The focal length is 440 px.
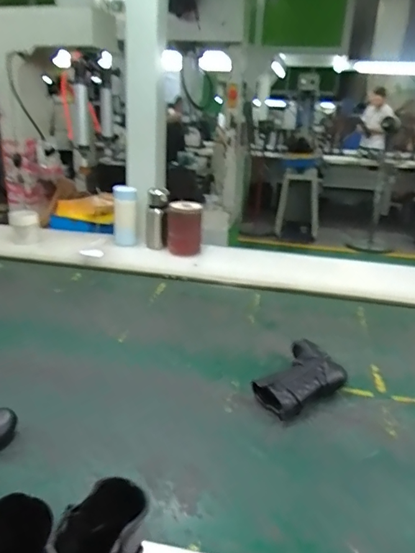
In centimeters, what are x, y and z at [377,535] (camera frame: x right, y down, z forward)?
(20.9, 31.8, 54.7)

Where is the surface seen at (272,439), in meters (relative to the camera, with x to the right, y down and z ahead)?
(0.102, 0.256, 0.699)

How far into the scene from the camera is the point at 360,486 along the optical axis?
0.61 metres

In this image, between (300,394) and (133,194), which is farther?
(133,194)

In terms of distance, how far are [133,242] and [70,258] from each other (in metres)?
0.22

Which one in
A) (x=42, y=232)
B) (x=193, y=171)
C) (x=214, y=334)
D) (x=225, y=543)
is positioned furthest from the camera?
(x=193, y=171)

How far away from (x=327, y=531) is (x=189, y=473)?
20.3cm

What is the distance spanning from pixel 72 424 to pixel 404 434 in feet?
1.86

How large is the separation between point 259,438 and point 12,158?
1.54 metres

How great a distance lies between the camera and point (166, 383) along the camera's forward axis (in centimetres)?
85.0

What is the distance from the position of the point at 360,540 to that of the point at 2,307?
1.08 metres

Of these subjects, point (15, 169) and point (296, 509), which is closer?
point (296, 509)

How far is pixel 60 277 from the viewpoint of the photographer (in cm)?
133.9

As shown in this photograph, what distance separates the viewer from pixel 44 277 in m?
1.36

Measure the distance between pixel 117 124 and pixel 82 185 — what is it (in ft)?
1.38

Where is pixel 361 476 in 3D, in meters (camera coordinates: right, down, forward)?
(0.217, 0.282, 0.627)

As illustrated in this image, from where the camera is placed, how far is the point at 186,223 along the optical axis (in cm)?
140.1

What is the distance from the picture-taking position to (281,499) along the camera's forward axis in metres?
0.59

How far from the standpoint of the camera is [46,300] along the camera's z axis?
129.9cm

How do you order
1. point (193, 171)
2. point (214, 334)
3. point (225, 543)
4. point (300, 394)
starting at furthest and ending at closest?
1. point (193, 171)
2. point (214, 334)
3. point (300, 394)
4. point (225, 543)

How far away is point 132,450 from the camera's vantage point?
0.71 metres

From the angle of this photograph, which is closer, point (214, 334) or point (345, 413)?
point (345, 413)

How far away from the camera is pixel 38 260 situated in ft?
4.71
